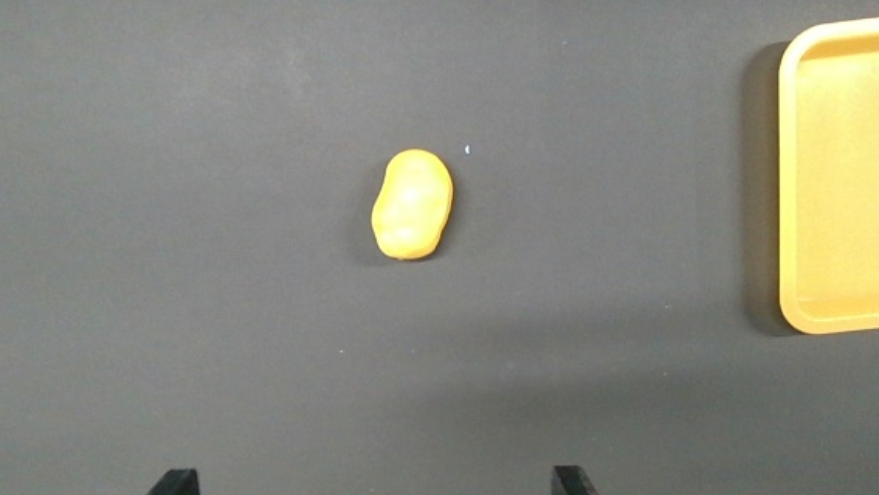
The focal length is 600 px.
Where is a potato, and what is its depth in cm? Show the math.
Position in the image: (411, 205)
Endpoints: (395, 258), (431, 153)
Size in pixels = √((431 - 395)² + (258 - 153)²) = 111 px
Physical size ≈ 9.3 cm
Distance = focal length · physical size / size in pixels = 600 · 9.3 / 111 = 50.3 cm
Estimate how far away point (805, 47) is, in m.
0.490
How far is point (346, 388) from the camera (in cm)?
57.5
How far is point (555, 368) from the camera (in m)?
0.569
